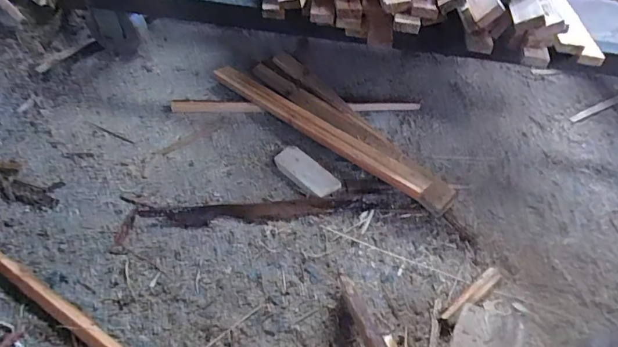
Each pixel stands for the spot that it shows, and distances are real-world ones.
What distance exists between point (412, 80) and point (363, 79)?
0.398 feet

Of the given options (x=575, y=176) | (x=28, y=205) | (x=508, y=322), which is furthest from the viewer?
(x=575, y=176)

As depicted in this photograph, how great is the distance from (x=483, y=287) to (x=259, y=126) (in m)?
0.473

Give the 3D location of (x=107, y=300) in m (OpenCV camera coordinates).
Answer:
(-0.256, 0.161, 0.529)

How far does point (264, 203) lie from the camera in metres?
0.661

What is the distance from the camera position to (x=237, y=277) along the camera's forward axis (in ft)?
1.891

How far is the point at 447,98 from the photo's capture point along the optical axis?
0.932 m

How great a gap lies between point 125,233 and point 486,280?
1.708ft

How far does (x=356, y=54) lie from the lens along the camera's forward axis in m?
0.979

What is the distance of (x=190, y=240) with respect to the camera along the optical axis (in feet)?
1.994

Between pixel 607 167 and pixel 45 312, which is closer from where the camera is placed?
pixel 45 312

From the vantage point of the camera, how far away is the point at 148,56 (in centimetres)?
89.1

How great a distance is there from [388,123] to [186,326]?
1.788 ft

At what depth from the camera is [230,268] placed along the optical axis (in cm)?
58.5

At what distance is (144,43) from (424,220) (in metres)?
0.691

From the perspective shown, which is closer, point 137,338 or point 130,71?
point 137,338

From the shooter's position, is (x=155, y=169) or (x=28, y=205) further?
(x=155, y=169)

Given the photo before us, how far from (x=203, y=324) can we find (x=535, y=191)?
2.003ft

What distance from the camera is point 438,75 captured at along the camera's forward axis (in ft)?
3.237

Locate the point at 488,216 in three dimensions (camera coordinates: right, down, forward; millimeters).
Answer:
(301, 72, 703)

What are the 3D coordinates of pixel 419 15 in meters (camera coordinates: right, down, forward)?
(0.182, -0.261, 0.691)

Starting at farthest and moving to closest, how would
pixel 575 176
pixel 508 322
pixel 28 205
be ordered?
pixel 575 176, pixel 28 205, pixel 508 322

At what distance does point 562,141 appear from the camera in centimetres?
86.4
